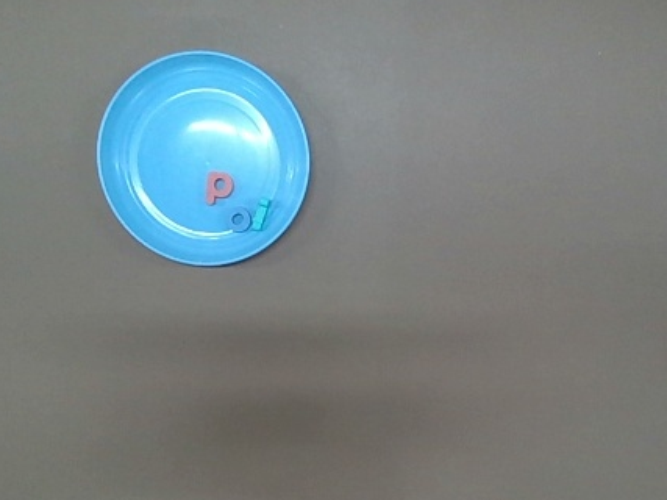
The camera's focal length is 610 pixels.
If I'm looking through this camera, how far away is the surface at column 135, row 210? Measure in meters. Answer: 0.591
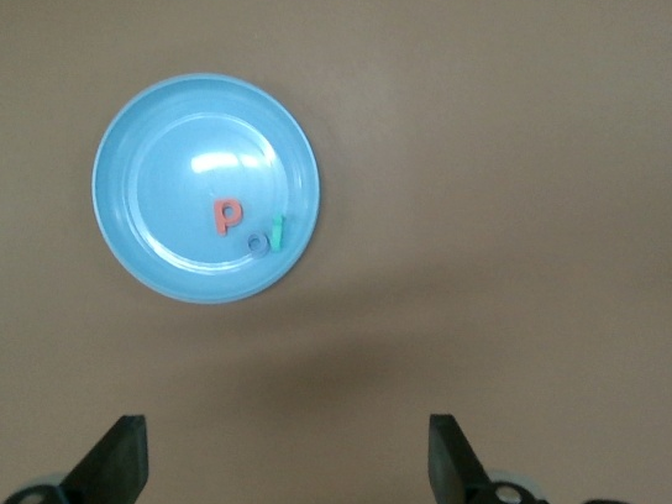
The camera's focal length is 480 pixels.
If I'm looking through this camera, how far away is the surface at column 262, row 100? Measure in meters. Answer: 0.413
